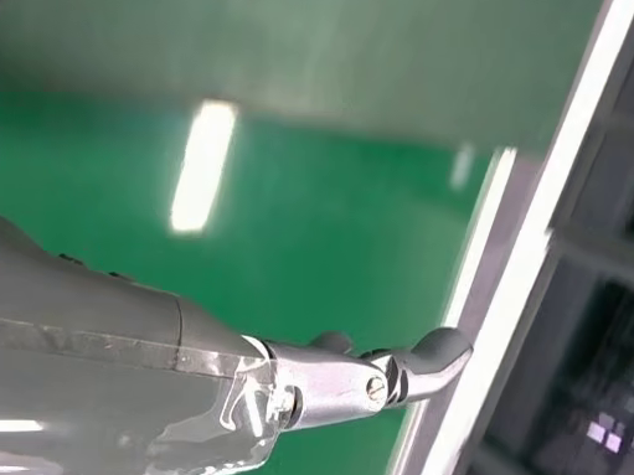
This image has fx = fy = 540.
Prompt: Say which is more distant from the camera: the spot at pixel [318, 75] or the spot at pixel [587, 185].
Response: the spot at pixel [587, 185]

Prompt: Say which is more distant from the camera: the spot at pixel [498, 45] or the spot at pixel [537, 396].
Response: the spot at pixel [537, 396]

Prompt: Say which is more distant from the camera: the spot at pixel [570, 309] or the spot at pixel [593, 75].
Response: the spot at pixel [570, 309]

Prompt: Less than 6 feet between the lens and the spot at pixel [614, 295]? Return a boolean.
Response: false

